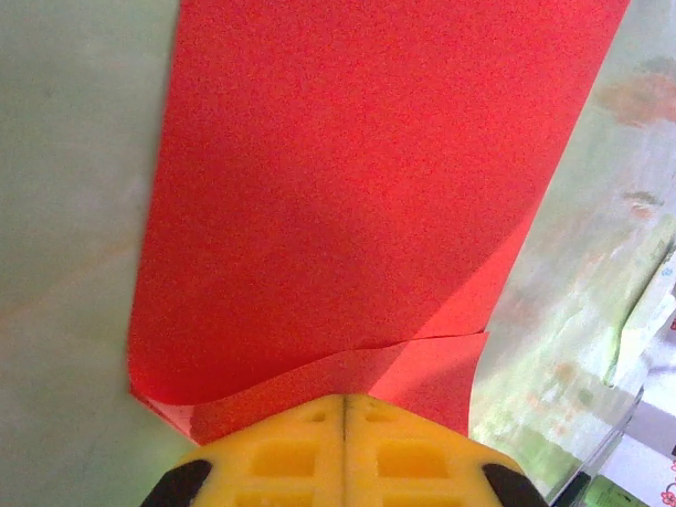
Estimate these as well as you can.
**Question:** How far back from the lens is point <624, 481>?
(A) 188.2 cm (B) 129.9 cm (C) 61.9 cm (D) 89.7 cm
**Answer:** C

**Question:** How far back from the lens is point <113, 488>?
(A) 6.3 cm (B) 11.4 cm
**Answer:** A

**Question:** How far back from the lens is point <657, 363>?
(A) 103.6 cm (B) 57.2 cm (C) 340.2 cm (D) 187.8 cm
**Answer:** B

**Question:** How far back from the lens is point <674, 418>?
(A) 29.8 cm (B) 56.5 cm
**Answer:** B

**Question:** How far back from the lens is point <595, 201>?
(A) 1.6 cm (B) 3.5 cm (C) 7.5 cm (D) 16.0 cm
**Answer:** D

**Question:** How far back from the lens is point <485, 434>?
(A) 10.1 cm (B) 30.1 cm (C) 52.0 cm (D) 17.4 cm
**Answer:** D

